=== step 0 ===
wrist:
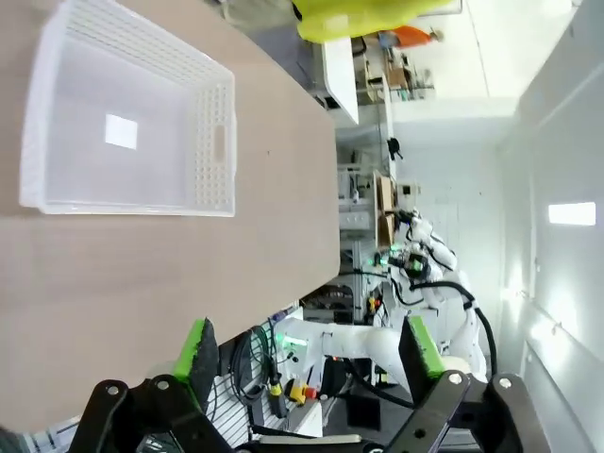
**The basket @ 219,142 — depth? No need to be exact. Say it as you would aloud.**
forty-six centimetres

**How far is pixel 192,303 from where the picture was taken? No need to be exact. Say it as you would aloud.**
forty-nine centimetres

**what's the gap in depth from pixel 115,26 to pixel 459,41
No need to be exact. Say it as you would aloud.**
three hundred fifty-eight centimetres

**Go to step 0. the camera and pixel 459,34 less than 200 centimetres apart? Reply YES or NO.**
NO

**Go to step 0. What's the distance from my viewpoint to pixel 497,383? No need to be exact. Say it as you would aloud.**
nine centimetres

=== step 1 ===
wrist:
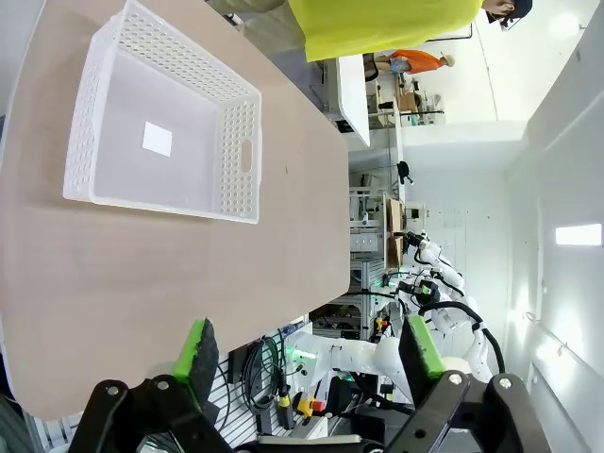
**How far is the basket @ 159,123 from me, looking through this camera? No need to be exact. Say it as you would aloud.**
forty-one centimetres

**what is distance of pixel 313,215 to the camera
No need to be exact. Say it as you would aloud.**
ninety-two centimetres

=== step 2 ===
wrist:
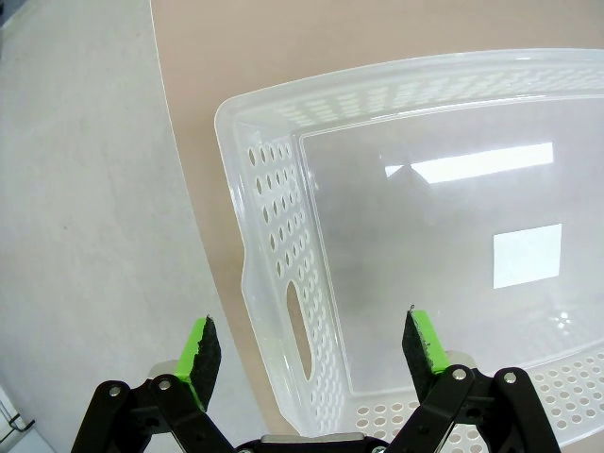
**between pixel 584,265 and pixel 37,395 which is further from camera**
pixel 37,395

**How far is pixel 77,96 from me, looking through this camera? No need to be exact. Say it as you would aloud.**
one hundred fourteen centimetres

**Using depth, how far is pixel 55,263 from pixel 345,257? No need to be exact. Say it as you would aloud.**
one hundred seventy-five centimetres

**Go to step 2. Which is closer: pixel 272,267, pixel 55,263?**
pixel 272,267

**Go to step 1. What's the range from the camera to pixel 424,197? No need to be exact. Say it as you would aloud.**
four hundred sixty-eight centimetres

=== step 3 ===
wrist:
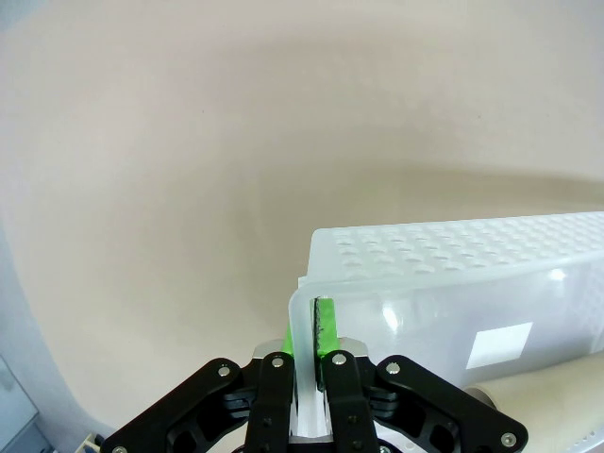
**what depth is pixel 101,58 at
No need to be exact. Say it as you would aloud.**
twenty-two centimetres

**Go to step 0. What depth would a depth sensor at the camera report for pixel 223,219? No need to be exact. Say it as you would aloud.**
fifty-seven centimetres

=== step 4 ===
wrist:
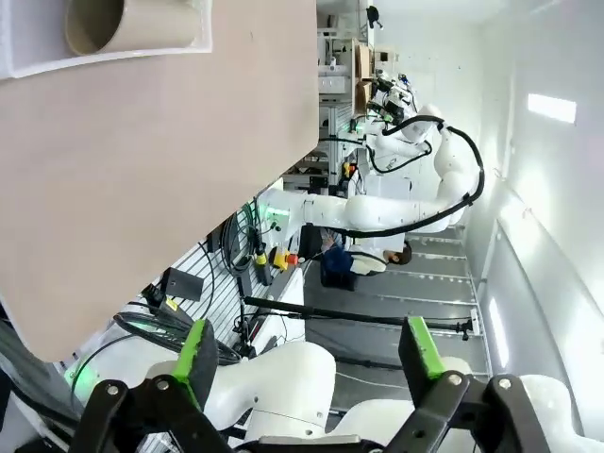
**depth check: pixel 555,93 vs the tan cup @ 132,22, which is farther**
pixel 555,93

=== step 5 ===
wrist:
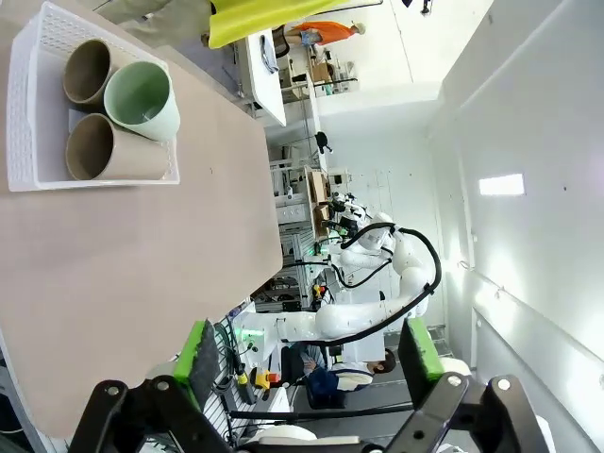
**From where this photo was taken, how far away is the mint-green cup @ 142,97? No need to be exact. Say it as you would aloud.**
thirty-nine centimetres

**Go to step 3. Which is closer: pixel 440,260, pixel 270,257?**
pixel 440,260

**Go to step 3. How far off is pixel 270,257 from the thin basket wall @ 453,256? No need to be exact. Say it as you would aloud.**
fifteen centimetres

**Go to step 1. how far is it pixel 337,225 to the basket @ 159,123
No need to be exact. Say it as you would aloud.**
seventy-eight centimetres

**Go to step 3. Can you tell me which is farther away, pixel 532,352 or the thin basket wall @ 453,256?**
pixel 532,352

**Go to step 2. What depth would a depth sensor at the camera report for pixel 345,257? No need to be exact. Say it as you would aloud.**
twenty centimetres

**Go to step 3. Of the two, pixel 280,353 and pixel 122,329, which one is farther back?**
pixel 122,329

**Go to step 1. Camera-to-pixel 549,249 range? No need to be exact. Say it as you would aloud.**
two hundred ninety-nine centimetres

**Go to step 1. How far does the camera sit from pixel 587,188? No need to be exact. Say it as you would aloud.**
two hundred sixteen centimetres

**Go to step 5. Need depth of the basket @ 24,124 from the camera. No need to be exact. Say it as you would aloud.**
twenty-nine centimetres

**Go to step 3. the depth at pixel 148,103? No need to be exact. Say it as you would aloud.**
twenty-three centimetres

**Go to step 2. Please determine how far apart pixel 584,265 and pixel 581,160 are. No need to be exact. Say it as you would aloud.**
seven centimetres

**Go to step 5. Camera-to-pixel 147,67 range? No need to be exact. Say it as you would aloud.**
thirty-five centimetres

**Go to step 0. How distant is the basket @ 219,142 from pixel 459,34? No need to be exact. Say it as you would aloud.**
four hundred eighty-seven centimetres

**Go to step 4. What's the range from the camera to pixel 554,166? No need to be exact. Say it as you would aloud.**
two hundred thirty-one centimetres

